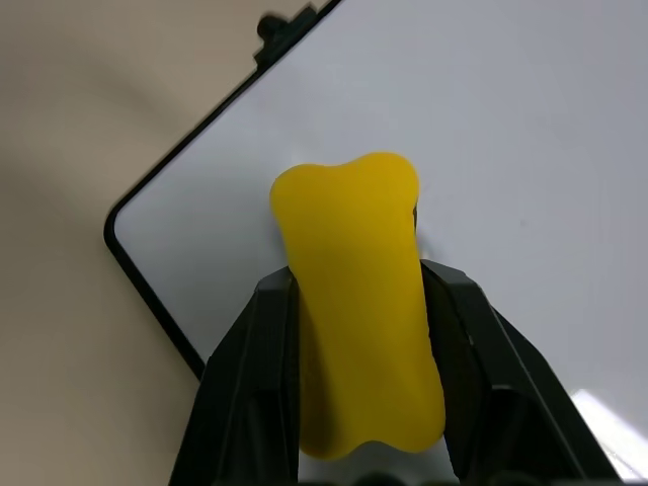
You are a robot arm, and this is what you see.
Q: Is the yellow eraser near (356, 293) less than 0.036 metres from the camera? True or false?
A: False.
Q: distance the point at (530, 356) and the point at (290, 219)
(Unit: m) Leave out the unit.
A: 0.056
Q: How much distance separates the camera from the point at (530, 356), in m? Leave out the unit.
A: 0.065
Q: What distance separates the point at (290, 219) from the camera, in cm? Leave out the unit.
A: 9.3
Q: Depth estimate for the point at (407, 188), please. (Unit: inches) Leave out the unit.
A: 3.6
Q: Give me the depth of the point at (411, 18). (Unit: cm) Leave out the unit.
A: 15.5
